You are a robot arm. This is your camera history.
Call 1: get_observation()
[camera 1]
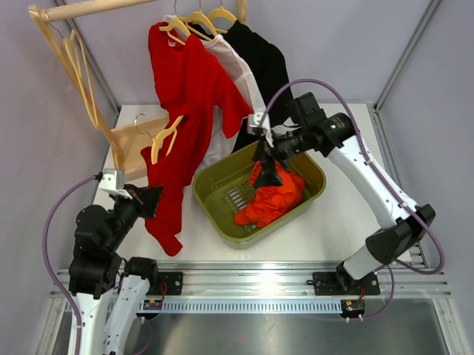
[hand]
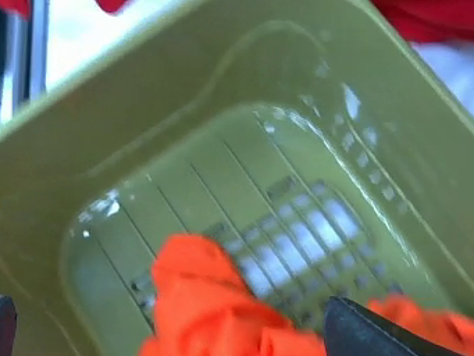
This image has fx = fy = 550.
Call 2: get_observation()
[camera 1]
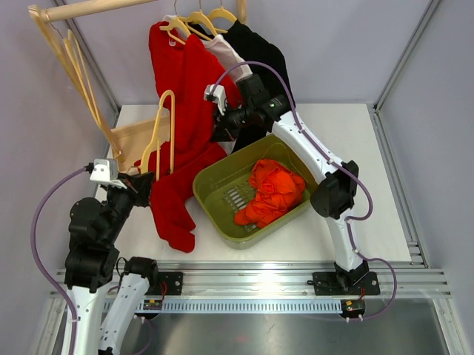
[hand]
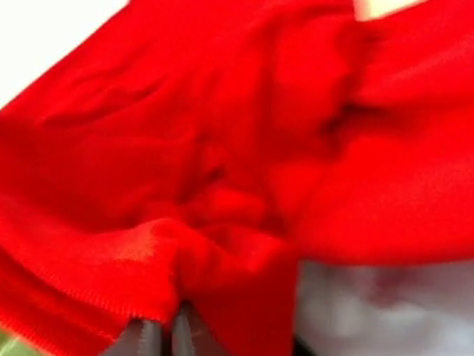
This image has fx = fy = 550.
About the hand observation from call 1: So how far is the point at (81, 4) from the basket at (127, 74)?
22.4 centimeters

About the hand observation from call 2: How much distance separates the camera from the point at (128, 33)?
43.8 centimeters

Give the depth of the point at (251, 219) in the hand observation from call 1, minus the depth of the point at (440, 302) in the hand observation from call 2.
15.3 centimeters

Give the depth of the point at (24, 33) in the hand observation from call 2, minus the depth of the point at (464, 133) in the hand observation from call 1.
17.3 centimeters

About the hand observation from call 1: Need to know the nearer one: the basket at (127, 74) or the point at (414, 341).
the point at (414, 341)

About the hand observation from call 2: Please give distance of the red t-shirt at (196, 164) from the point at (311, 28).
12.3 centimeters

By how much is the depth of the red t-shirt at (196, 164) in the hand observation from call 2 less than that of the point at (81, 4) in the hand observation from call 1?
12.7 centimeters

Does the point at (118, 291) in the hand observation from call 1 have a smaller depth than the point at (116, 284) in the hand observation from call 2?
no

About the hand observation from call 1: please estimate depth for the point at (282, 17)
34.4 centimeters

